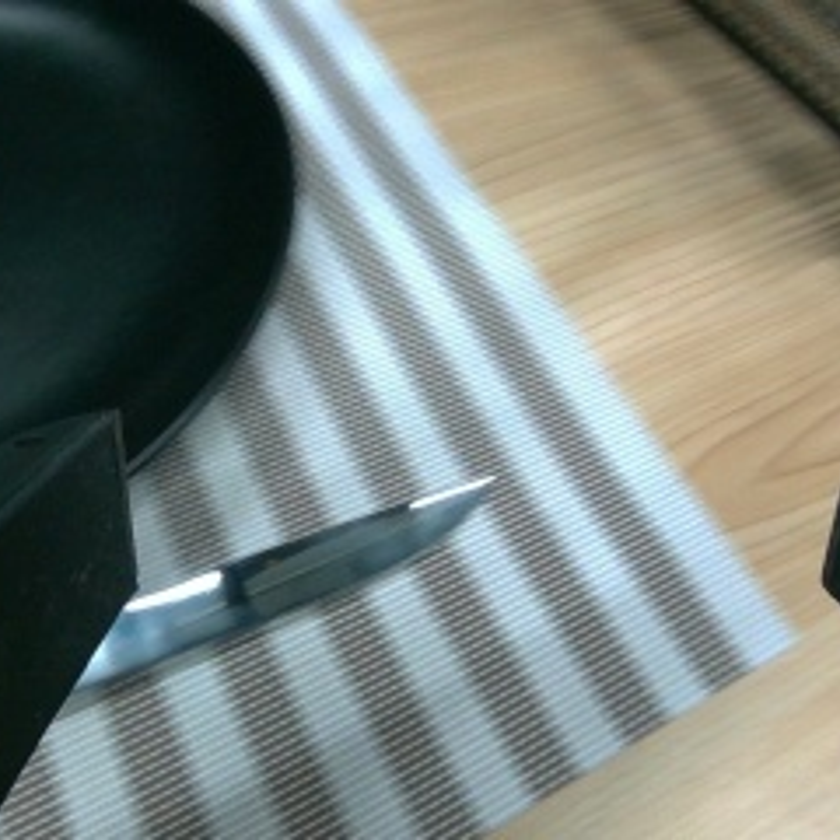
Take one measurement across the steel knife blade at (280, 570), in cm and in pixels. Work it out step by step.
Physical size ≈ 1.3 cm
Edges: (272, 550), (294, 606)
Size in the image = sqrt((294 - 272)^2 + (606 - 550)^2) = 60 px
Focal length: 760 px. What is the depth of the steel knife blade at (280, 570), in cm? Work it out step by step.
Distance from the camera = focal length * physical size / size in the image = 760 * 1.3 / 60 = 16.5 cm
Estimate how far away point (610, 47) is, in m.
0.271
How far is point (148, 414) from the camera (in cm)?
16.2
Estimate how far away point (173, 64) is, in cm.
21.7
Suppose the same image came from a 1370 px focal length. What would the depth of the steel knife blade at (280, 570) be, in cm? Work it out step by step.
Distance from the camera = focal length * physical size / size in the image = 1370 * 1.3 / 60 = 29.7 cm
